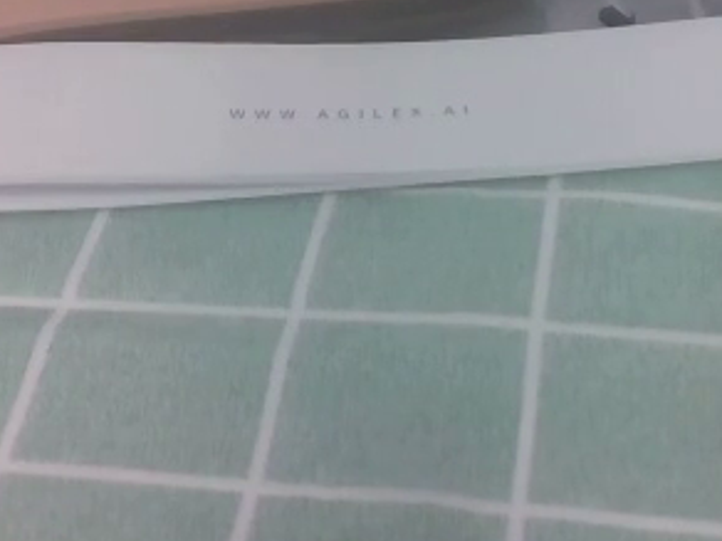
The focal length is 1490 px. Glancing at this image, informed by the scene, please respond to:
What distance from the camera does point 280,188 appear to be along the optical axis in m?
0.322

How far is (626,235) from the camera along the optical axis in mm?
305

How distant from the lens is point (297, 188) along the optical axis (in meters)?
0.322

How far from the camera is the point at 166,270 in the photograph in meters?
0.310

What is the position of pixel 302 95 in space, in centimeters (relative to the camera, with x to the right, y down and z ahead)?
(-1.3, -4.0, 33.9)

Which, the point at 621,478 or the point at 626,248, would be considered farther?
the point at 626,248

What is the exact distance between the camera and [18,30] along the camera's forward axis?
1.173 ft

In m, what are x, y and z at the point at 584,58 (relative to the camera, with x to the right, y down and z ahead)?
(0.052, -0.049, 0.342)

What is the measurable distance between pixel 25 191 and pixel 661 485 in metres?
0.149

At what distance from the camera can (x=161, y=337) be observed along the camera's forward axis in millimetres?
297

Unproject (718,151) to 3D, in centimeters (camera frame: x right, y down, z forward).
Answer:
(7.7, -2.5, 31.8)

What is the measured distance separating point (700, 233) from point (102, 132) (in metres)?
0.132

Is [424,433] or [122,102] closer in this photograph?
[424,433]

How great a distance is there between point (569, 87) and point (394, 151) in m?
0.044

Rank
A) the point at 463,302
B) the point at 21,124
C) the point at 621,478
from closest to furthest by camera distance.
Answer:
the point at 621,478 → the point at 463,302 → the point at 21,124

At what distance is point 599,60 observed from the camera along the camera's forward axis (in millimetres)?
341

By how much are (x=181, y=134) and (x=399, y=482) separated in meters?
0.104

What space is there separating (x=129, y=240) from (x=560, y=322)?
0.093 meters

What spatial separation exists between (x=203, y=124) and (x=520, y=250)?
7.9 cm

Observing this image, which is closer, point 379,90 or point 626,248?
point 626,248

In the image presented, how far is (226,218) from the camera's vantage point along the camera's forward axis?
1.047ft

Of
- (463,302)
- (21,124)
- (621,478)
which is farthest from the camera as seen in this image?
(21,124)

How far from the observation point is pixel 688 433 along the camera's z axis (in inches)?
10.65
